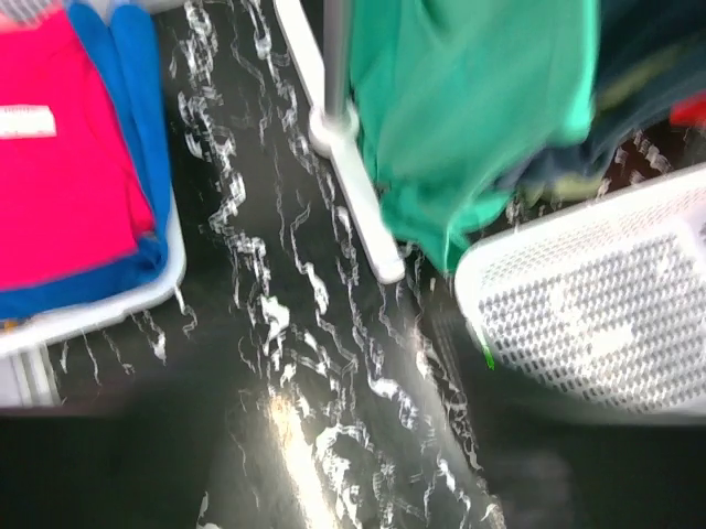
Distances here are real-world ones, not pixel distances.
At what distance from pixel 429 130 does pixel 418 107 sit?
24 mm

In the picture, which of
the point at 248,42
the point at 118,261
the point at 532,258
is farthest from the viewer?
the point at 248,42

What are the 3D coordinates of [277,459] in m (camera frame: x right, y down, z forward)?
(-0.078, 0.193, 0.433)

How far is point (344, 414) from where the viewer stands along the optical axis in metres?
0.44

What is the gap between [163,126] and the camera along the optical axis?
38.3 cm

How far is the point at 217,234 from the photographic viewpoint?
0.47 m

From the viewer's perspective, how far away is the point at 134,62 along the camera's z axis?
15.28 inches

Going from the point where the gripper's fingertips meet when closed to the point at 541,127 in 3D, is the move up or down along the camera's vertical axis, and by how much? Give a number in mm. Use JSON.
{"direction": "up", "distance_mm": 87}

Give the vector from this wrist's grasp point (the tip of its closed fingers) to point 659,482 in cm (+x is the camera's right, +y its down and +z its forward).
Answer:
(4.1, 0.8, -9.5)

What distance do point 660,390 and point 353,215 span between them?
1.240 feet

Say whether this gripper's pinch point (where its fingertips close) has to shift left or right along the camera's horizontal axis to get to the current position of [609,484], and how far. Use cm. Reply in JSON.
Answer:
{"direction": "right", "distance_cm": 3.7}

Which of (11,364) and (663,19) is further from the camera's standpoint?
(11,364)

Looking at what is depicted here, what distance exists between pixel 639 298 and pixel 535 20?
15.54 inches

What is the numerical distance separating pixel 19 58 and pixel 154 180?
0.589 feet

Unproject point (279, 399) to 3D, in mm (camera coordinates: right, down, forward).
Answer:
(-78, 136, 444)

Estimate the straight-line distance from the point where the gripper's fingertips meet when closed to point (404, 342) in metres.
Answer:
0.32

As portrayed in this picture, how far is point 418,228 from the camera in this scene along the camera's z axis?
44.1 cm

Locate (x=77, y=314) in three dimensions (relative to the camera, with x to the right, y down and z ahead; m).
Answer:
(-0.230, 0.038, 0.354)

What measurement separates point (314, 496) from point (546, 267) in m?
0.34

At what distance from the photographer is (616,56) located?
0.27m

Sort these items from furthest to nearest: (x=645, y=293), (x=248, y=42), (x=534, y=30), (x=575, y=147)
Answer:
(x=248, y=42) → (x=645, y=293) → (x=575, y=147) → (x=534, y=30)

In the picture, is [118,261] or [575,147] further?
[118,261]

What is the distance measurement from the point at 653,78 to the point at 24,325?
0.50m

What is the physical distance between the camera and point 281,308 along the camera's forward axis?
46.2 centimetres

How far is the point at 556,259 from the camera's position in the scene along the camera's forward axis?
458 mm

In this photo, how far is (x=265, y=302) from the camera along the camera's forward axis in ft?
1.52

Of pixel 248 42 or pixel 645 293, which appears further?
pixel 248 42
